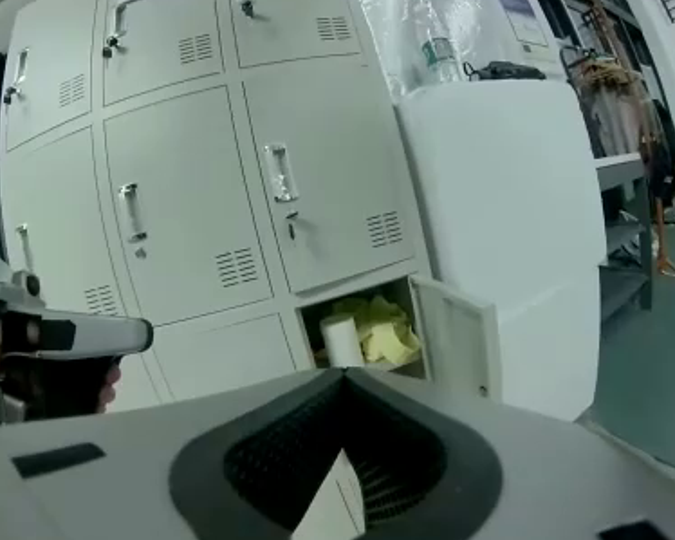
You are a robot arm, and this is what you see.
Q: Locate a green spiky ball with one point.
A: Green spiky ball not visible
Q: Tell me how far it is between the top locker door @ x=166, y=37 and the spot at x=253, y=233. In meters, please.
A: 0.463
